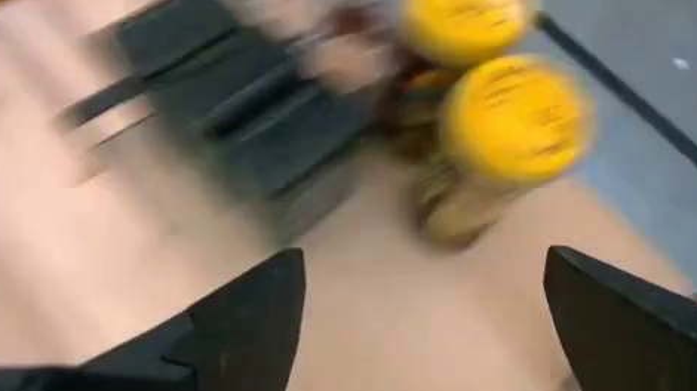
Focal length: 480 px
point 638,375 depth (from camera): 7.0 centimetres
distance from camera to point 315,43: 23.3 centimetres
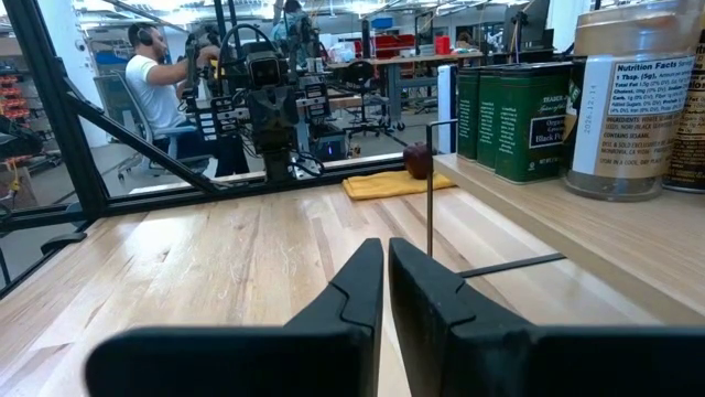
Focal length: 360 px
point 516,124 depth (from camera): 25.3 centimetres
distance from camera to point 261,233: 54.8 centimetres
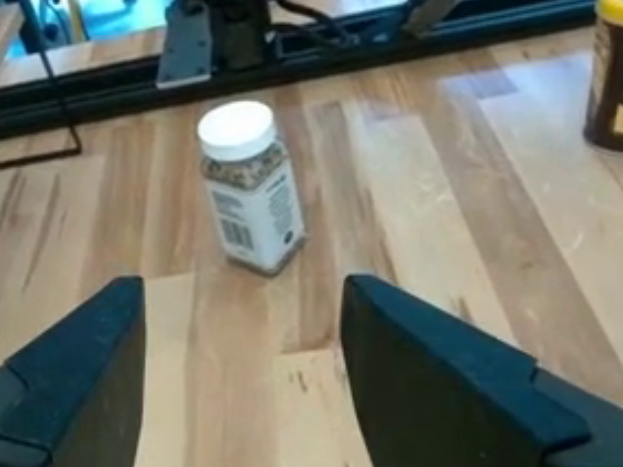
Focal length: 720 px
point 139,146 depth (from camera): 61.5 centimetres
distance from camera to point 190,146: 60.3 centimetres
